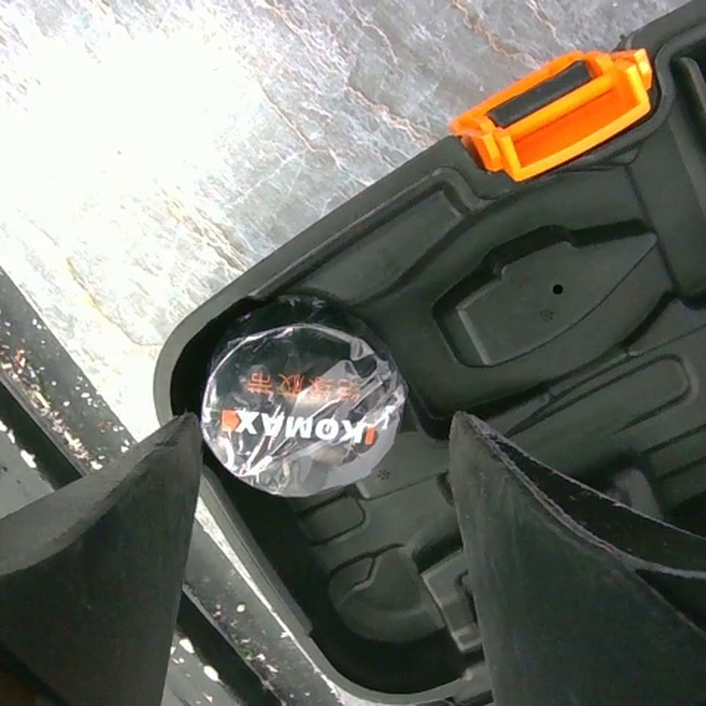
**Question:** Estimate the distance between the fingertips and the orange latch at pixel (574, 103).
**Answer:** Approximately 8.9 cm.

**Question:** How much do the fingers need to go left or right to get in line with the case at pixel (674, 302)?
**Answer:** 9.4 cm right.

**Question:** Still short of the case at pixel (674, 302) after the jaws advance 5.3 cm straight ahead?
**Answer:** No.

